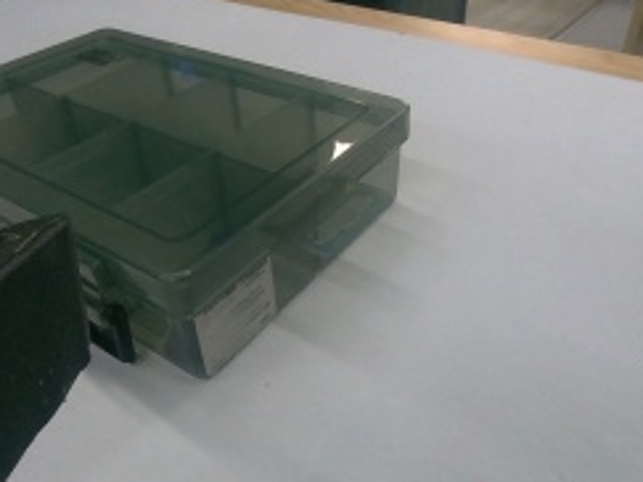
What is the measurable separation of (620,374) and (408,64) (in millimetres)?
265

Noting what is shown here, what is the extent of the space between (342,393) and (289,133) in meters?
0.105

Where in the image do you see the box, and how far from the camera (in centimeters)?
(133, 170), 20.9 centimeters

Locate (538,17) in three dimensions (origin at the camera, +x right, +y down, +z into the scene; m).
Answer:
(0.971, -1.000, 2.555)

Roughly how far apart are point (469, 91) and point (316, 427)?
9.90 inches

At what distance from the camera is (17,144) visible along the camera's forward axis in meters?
0.229

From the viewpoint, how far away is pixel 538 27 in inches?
96.41

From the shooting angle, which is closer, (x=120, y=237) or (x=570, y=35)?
(x=120, y=237)

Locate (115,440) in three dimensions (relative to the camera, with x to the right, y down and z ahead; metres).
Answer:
(-0.061, 0.059, 0.170)

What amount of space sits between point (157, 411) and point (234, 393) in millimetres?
24

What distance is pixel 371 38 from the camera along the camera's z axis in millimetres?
430

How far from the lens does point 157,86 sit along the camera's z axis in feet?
0.908

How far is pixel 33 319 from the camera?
0.249 feet

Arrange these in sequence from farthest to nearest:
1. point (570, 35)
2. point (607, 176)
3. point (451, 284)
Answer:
point (570, 35), point (607, 176), point (451, 284)

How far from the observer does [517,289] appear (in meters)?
0.214

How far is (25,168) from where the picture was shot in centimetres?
20.9

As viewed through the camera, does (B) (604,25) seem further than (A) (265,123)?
Yes

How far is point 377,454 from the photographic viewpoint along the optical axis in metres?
0.164
